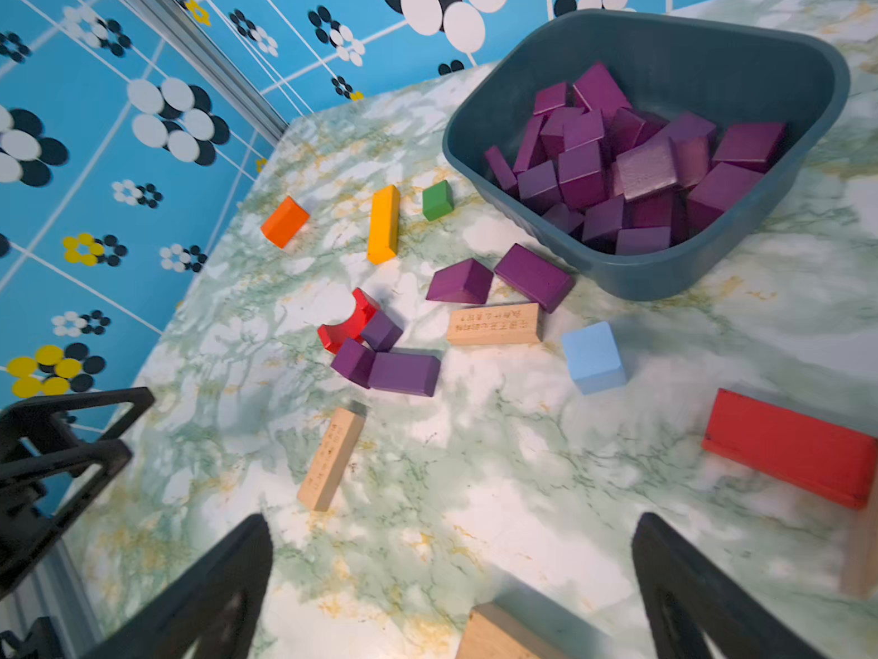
Q1. If a level laser beam moves upward across the image from its bottom, which of the purple cube seen at (530, 274) or the tan bar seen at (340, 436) does it cross first?
A1. The tan bar.

Q2. If the tan bar were nudged slightly to the left in the image, would the gap between it and the purple cube seen at (530, 274) in the photo shrink?
A2. No.

Q3. If I crop the image to keep only what lies right of the gripper, will the tan bar still be in the crop?
A3. No.

